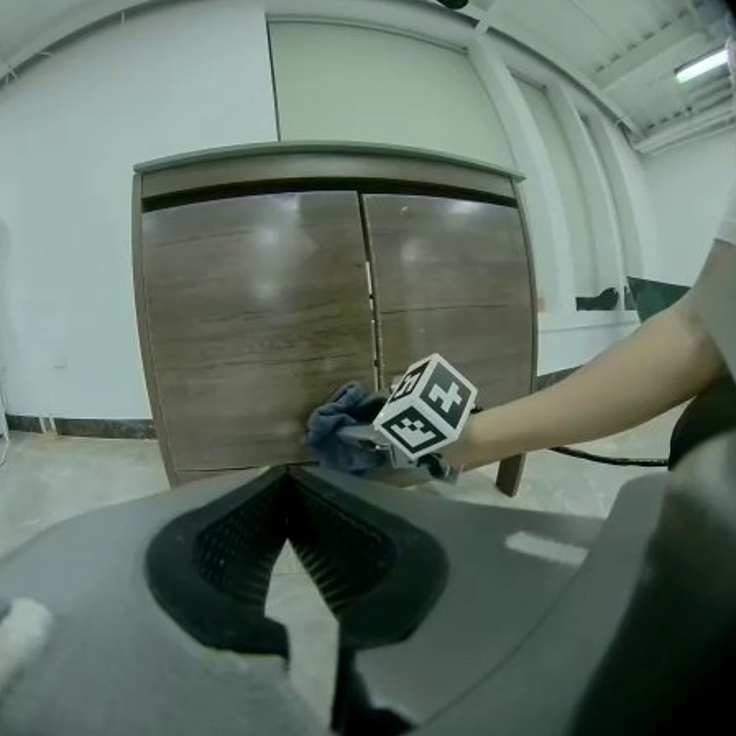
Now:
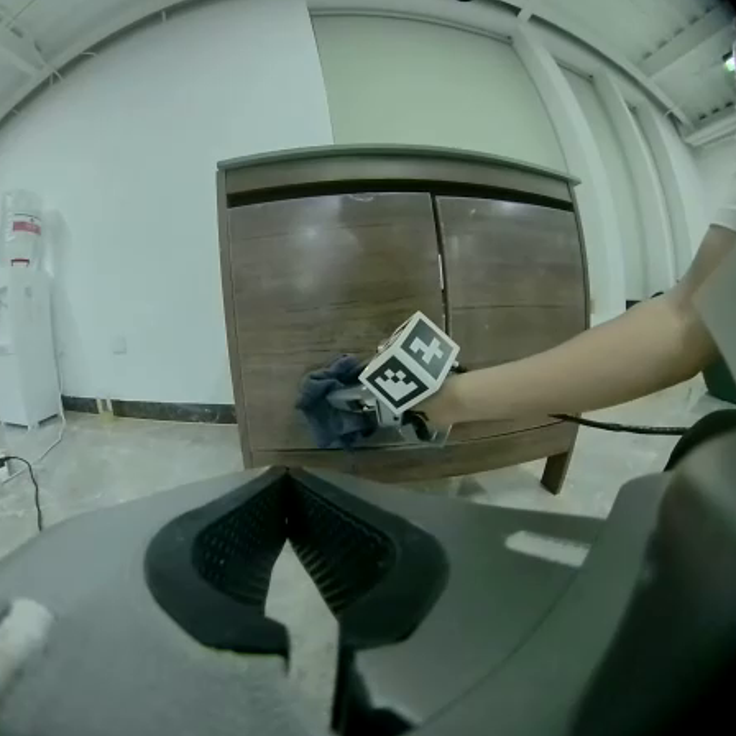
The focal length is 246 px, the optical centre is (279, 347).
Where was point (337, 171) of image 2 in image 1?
[256, 170]
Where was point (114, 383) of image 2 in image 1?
[56, 400]
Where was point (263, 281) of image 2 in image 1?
[176, 290]
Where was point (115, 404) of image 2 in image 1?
[59, 423]
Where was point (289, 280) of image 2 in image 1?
[207, 287]
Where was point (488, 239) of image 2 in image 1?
[422, 237]
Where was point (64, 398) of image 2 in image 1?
[9, 417]
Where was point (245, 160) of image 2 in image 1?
[163, 162]
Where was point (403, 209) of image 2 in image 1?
[329, 209]
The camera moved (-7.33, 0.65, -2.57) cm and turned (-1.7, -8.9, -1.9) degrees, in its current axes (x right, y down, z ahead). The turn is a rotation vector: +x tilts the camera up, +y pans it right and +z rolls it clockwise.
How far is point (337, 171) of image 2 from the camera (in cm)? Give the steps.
Match in image 1: (256, 170)
Lens distortion: too large to triangulate
Depth by eye ≈ 36.7 cm
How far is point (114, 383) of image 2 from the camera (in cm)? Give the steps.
Match in image 1: (56, 400)
Lens distortion: too large to triangulate
Depth by eye ≈ 110.0 cm
